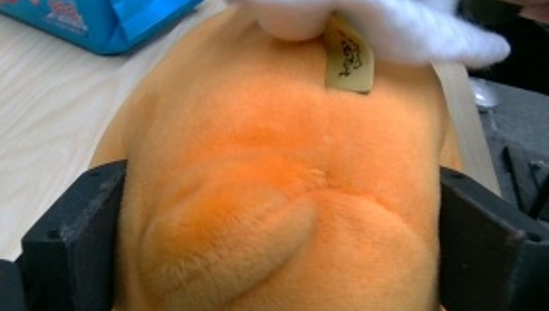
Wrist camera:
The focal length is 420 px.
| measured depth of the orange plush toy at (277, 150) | 7.0 cm. |
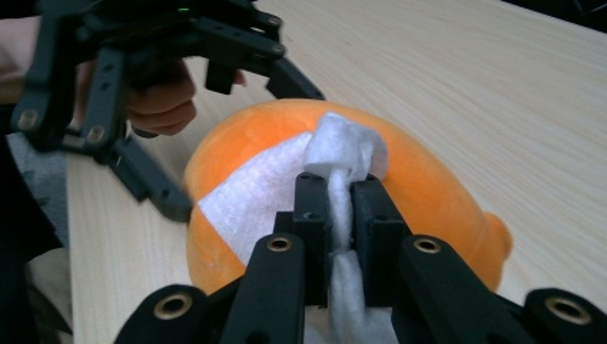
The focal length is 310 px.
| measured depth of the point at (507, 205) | 22.3 cm. |
